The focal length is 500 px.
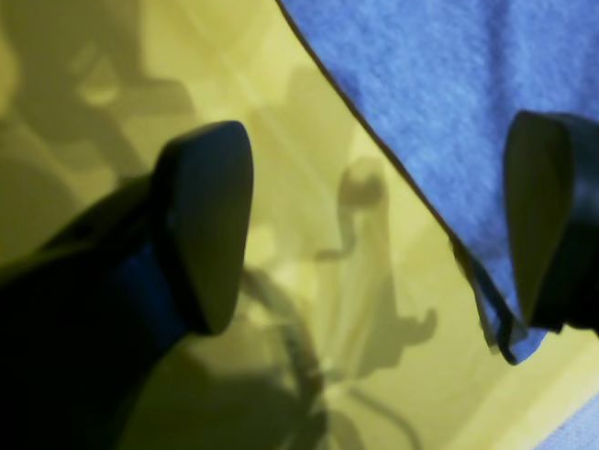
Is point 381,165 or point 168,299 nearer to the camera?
point 168,299

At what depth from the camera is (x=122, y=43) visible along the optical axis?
0.204 metres

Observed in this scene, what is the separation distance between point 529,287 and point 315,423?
0.176 meters

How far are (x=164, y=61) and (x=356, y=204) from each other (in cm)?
9.6

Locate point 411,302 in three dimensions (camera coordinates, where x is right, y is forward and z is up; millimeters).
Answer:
(52, 228, -36)

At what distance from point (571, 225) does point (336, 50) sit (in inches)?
6.11

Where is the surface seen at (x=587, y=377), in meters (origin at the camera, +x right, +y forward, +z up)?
(0.150, 0.244, -0.081)

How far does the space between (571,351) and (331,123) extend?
0.549 feet

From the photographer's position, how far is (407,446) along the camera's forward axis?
24.1cm

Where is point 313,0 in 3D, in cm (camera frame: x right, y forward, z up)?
(0.6, 19.9, 9.1)

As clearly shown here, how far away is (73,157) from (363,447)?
179 mm

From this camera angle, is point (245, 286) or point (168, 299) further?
point (245, 286)

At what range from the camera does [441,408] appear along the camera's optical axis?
9.36 inches

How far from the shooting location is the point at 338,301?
0.743ft

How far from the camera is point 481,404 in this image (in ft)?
0.784

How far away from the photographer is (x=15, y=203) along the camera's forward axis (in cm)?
21.7

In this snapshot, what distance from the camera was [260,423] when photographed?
0.237m

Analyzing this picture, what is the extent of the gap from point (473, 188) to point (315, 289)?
0.085m

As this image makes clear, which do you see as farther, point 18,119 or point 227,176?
point 18,119

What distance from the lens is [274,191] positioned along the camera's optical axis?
8.50 inches

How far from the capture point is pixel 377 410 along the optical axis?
237 millimetres
